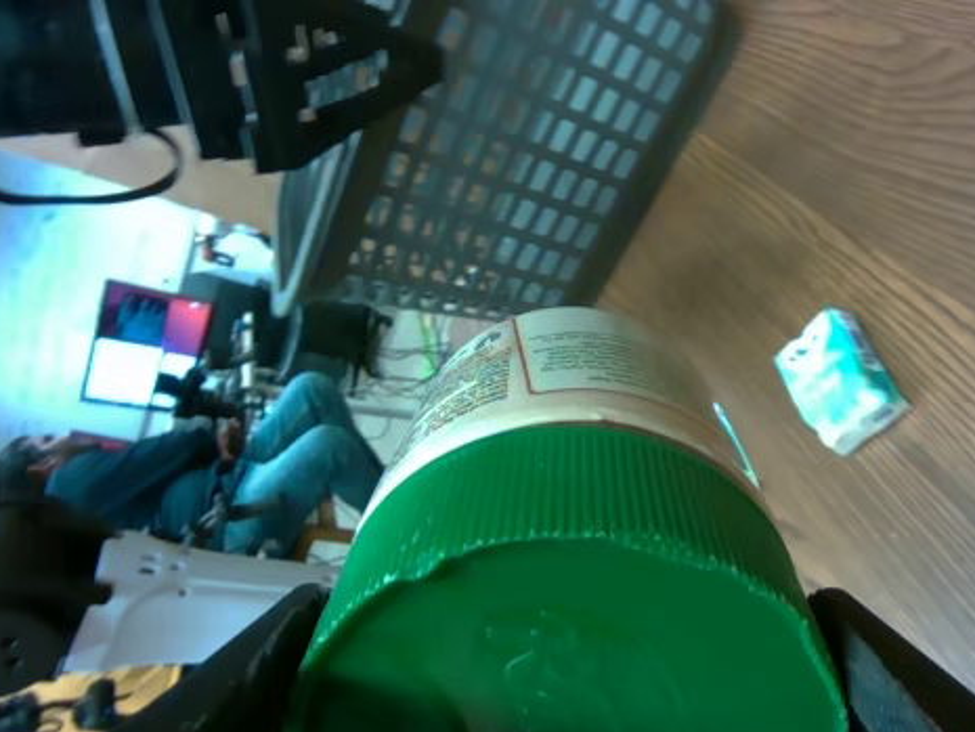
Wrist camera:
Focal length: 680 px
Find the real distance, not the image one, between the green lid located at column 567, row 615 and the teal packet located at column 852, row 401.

They're about 34.3 cm apart.

